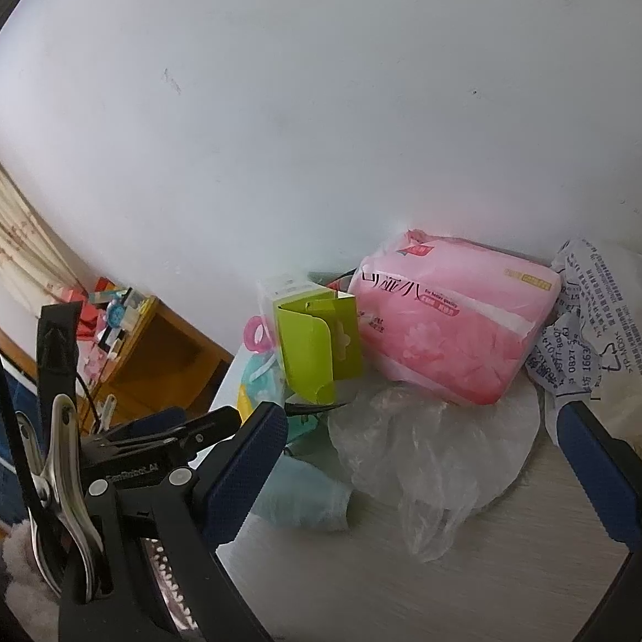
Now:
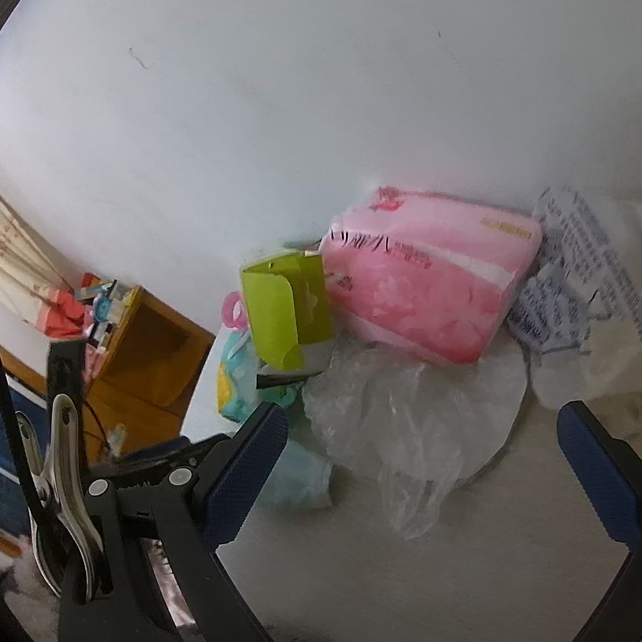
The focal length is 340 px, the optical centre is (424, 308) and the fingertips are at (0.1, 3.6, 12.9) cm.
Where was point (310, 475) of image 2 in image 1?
[330, 499]
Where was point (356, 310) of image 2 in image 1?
[386, 351]
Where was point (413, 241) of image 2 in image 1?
[442, 289]
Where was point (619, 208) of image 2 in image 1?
[633, 263]
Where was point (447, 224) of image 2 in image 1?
[474, 272]
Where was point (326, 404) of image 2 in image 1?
[353, 435]
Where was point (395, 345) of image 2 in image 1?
[422, 385]
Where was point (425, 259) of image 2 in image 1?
[452, 307]
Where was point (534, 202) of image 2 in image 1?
[554, 253]
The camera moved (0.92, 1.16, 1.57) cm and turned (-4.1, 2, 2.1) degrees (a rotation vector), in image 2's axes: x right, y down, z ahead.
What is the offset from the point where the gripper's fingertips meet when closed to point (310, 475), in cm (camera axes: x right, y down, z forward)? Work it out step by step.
Match in image 1: (330, 499)
Lens distortion: too large to triangulate
Depth: about 24.4 cm
Right of the camera: about -9.4 cm
Down from the camera: about 13.7 cm
Offset = (right, down, depth) - fingertips = (-9.4, 13.7, 24.4) - (0.1, 3.6, 12.9) = (-9.5, 10.1, 11.5) cm
Would closing now pinch that exact spot? no
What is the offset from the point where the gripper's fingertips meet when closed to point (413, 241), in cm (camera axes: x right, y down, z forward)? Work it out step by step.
Match in image 1: (442, 289)
Lens distortion: small
Corrected for the turn = (442, 289) rotated by (4.1, -2, -2.1) degrees = (429, 264)
Parallax in y = 264 - 241 = 23 px
Pixels from centre = 264 - 308 = -44 px
Depth = (focal length * move down - pixels from centre * move ahead) / parallax = (340 * 1.16 - (-44) * 1.57) / 23 = (394.4 - (-69.08)) / 23 = 463.48 / 23 = 20.2 cm
Right of the camera = (x - centre x) * depth / focal length = (413 - 424) * 20.2 / 340 = -0.7 cm
Down from the camera = (y - centre y) * depth / focal length = (241 - 308) * 20.2 / 340 = -4.0 cm
Offset = (right, down, depth) - fingertips = (-0.7, -4.0, 20.2) - (0.1, 3.6, 12.9) = (-0.8, -7.6, 7.3) cm
Would closing now pinch that exact spot? no
